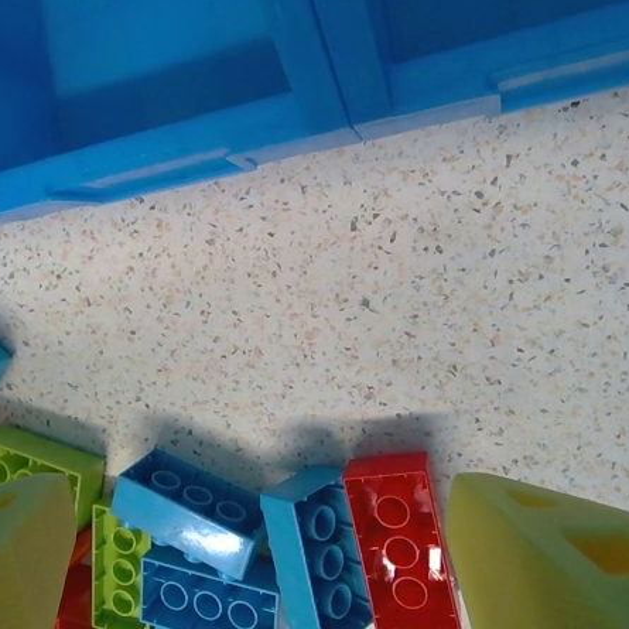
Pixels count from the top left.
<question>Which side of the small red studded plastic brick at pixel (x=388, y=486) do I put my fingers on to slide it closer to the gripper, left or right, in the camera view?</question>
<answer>right</answer>
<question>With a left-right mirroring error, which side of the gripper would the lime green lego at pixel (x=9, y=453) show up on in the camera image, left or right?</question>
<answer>right</answer>
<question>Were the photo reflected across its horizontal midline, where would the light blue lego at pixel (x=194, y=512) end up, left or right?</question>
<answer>left</answer>
